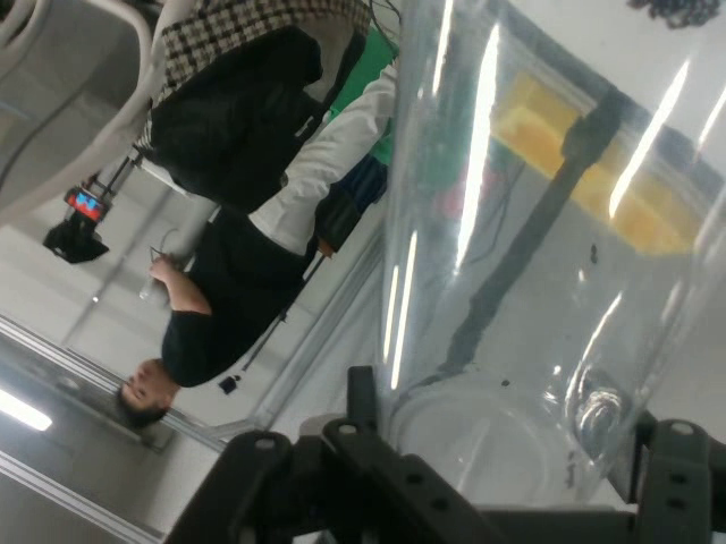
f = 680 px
Query: Can you tell if the surface at (66, 417) is closer to the camera than the surface at (302, 204)? (Y/N)
Result: N
Query: I want to know how far the surface at (150, 493) is from the camera. Tell me briefly.
Result: Roughly 13.3 feet.
Query: Say the depth of the surface at (50, 187). Answer in a sentence.
Result: The surface at (50, 187) sits about 4.5 feet away.
Query: What's the distance from my viewpoint to the surface at (62, 492)? Answer in a sentence.
Result: That's 7.6 feet.
Query: How far into the scene is the surface at (64, 315), counting from the camera? Tell me briefly.
Result: 12.6 feet or so.
